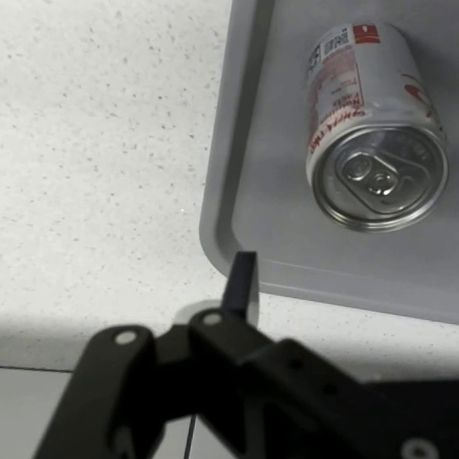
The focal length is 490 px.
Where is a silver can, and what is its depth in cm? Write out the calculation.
Position in the image: (378, 157)
Endpoints: (309, 127), (441, 127)
Apparent size = 441 − 309 = 132 px
Actual size ≈ 5.1 cm
Depth = focal length × actual size / apparent size = 490 × 5.1 / 132 = 18.9 cm
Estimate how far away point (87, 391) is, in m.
0.089
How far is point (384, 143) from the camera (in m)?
0.176
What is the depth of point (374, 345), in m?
0.436
